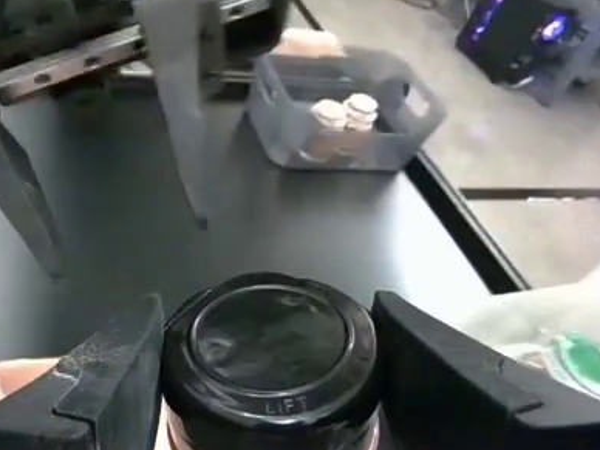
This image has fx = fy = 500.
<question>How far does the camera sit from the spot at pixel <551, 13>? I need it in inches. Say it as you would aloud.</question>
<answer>One hundred fourteen inches.</answer>
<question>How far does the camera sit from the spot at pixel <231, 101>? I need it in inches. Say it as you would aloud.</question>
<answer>Twenty-four inches.</answer>
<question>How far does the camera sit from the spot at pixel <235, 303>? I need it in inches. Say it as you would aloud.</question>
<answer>Four inches.</answer>
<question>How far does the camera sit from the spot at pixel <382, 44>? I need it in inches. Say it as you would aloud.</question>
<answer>One hundred twenty-one inches.</answer>
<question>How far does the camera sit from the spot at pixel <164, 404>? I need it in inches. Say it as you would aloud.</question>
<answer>Four inches.</answer>
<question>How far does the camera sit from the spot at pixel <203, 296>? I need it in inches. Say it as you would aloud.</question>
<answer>Four inches.</answer>
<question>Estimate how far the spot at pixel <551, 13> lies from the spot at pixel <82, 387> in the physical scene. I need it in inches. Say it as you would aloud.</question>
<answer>One hundred thirty-two inches.</answer>
